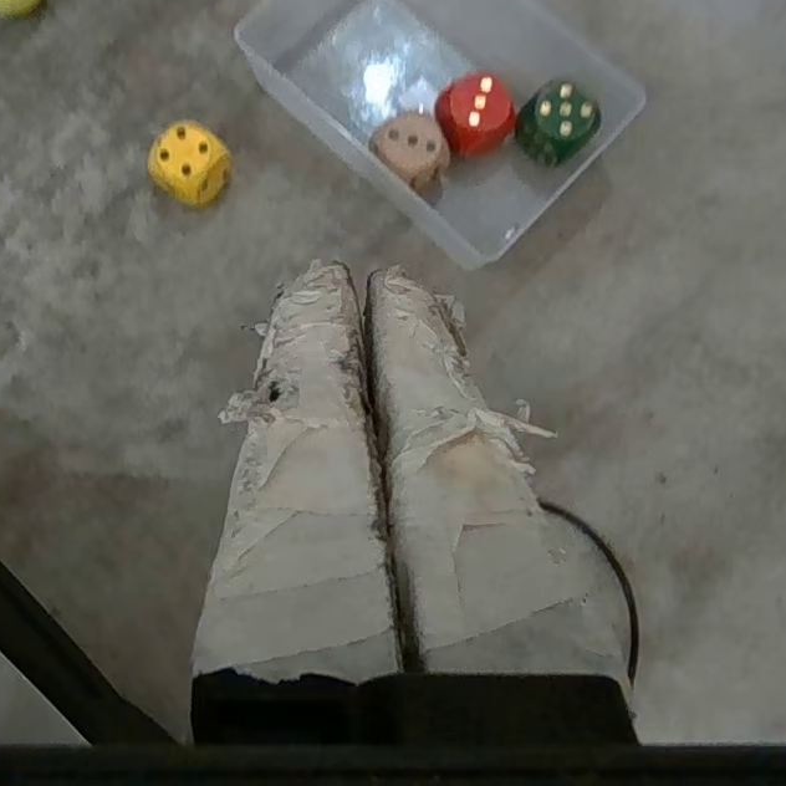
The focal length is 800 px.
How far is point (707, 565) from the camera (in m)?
0.600
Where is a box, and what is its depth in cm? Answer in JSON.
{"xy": [394, 13], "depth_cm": 68.5}
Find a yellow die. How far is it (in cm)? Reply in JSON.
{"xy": [190, 159], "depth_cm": 61.9}
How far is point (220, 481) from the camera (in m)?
0.630
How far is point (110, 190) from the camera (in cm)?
67.2
